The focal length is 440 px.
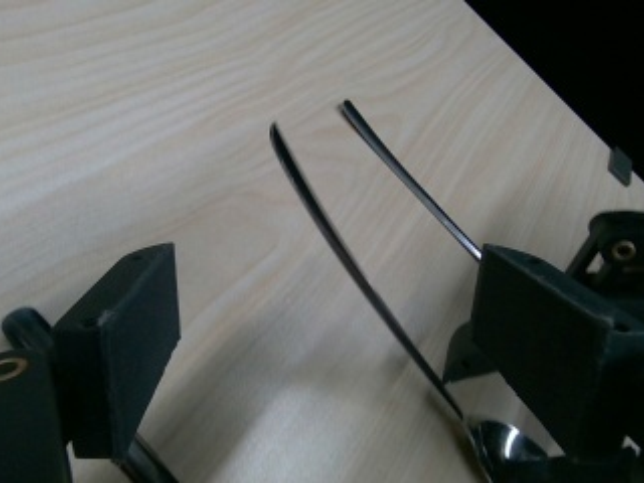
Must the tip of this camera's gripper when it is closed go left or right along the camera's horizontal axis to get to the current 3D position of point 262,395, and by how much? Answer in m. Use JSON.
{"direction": "left", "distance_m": 0.020}

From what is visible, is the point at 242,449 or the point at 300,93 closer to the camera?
the point at 242,449

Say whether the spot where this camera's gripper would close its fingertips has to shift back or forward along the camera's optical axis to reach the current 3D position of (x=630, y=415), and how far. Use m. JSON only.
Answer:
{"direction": "back", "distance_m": 0.040}

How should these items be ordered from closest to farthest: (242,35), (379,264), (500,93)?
(379,264), (242,35), (500,93)

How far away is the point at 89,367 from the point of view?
0.202 feet

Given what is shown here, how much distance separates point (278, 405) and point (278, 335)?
2.3 cm

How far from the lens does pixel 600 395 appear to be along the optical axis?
72 mm

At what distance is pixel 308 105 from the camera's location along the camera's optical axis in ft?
0.718

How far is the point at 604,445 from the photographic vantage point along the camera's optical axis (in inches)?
2.95

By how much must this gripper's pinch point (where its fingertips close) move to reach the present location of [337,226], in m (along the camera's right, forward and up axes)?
(0.005, 0.077, 0.013)

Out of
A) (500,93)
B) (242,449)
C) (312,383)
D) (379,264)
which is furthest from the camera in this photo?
(500,93)

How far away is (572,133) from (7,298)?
0.406 m

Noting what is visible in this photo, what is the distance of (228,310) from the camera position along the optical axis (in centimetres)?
14.6

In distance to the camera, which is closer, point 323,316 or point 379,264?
point 323,316

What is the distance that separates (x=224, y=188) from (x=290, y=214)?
0.029 metres

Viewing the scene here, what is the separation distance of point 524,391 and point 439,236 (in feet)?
0.459

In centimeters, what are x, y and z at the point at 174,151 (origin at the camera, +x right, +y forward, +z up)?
(-5.7, 16.4, 3.5)

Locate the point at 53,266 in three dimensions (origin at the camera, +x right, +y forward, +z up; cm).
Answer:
(-8.0, 12.3, -0.7)

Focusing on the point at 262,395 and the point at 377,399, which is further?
the point at 377,399

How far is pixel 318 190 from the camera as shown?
0.637 ft

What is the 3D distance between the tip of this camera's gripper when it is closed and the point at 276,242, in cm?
6.0

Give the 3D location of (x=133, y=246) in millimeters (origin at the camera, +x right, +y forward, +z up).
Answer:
(-62, 139, -2)

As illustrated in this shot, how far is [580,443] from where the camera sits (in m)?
0.075

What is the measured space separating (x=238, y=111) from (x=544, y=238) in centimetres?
19.7

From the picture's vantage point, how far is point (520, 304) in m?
0.088

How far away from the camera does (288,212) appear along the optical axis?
180 millimetres
